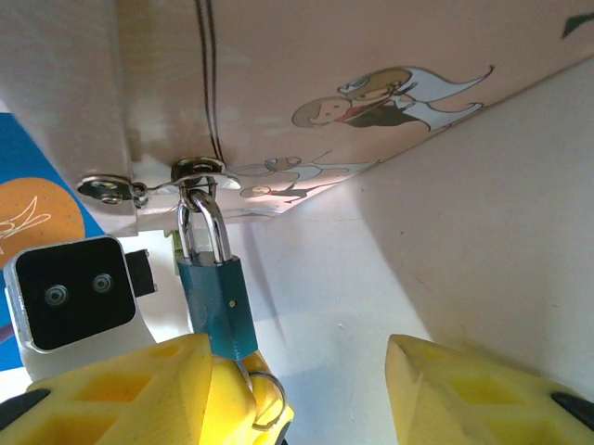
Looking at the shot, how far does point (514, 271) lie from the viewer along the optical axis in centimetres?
7.4

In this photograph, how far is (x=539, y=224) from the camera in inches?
2.70

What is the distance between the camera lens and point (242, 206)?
15.4 centimetres

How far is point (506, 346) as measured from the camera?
0.077 m

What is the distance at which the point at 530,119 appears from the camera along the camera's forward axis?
0.069m

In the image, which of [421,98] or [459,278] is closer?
[421,98]

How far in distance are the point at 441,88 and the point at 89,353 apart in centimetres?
16.6

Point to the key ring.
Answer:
[264,400]

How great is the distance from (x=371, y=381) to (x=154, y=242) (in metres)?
0.613

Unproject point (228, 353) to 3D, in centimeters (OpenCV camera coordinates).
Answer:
(-1.7, 3.5, 9.6)

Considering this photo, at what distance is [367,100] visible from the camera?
64 mm

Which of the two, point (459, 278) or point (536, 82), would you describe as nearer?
point (536, 82)

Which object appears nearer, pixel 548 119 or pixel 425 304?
pixel 548 119

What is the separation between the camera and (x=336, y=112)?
0.068m

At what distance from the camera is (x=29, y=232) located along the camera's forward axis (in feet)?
1.956

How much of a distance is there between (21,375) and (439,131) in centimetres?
73.2

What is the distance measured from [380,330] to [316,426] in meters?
0.086

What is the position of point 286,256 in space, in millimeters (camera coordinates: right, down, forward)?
(-5, 18, 193)
